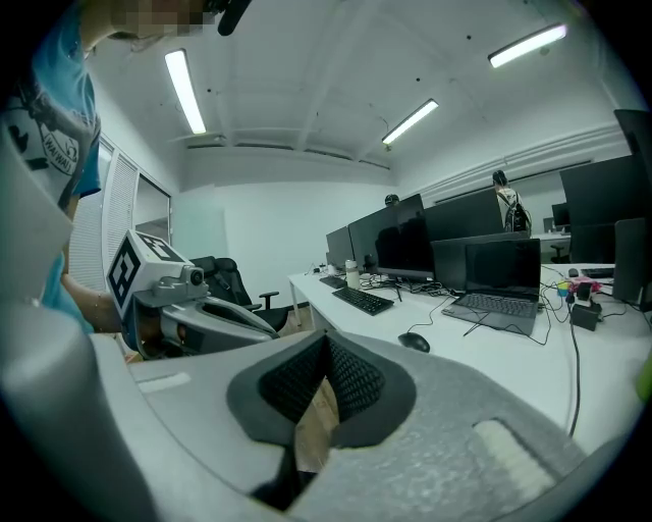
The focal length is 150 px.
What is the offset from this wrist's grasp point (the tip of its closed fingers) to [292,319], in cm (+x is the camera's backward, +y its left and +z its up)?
(-228.7, 54.3, -99.5)

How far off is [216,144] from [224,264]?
2712 mm

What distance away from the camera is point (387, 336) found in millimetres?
425

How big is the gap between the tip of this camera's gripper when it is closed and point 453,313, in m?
0.56

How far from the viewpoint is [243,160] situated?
253.5 cm

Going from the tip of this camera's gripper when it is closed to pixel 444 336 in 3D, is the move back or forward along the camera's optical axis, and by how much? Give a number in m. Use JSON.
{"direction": "forward", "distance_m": 0.234}

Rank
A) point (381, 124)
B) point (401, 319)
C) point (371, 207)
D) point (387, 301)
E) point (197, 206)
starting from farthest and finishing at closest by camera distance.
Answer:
point (371, 207) → point (381, 124) → point (197, 206) → point (387, 301) → point (401, 319)

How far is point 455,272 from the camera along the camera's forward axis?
0.60 m

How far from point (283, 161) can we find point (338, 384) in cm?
354.4

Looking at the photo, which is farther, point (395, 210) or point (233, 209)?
point (233, 209)

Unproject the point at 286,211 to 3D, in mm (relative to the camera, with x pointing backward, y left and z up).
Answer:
(-2791, 745, 838)

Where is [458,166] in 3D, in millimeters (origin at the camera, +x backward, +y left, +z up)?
(-2137, -2526, 1702)

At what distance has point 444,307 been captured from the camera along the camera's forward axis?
0.50 m

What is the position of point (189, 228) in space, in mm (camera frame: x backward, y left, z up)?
(-2046, 2267, 450)

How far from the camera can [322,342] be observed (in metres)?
0.10

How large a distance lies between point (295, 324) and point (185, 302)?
7.656 ft

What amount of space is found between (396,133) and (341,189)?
5.201ft

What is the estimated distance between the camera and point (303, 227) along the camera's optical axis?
2.88 metres

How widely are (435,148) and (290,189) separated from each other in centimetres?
315.6

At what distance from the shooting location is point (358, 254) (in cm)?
108.1

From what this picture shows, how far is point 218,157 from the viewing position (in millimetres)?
2345

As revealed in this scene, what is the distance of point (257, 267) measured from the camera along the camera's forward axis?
2.53 m

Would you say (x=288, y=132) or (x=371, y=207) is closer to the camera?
(x=288, y=132)

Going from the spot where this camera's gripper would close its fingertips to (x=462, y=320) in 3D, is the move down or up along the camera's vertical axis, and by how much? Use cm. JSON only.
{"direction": "down", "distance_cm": 15.6}

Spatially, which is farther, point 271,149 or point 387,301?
point 271,149

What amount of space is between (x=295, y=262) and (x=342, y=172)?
2.32 meters

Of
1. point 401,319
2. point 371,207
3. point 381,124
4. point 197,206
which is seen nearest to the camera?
point 401,319
